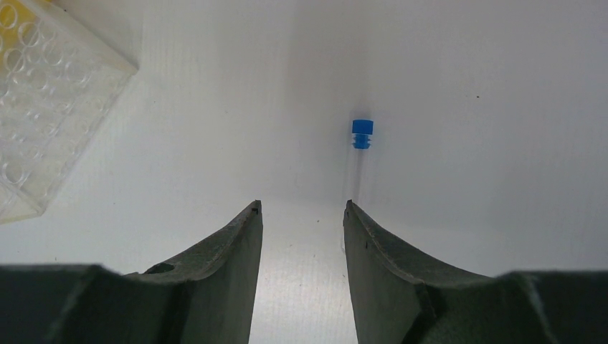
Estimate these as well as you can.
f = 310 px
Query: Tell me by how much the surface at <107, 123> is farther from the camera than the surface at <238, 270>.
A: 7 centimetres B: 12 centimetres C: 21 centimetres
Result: B
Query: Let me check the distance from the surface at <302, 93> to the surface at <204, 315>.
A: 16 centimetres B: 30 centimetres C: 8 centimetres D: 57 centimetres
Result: A
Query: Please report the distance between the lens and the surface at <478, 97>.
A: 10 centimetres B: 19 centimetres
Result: B
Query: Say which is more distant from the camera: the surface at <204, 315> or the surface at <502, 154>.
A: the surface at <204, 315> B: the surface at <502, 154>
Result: B
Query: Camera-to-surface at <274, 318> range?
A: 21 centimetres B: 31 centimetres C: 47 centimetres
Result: A
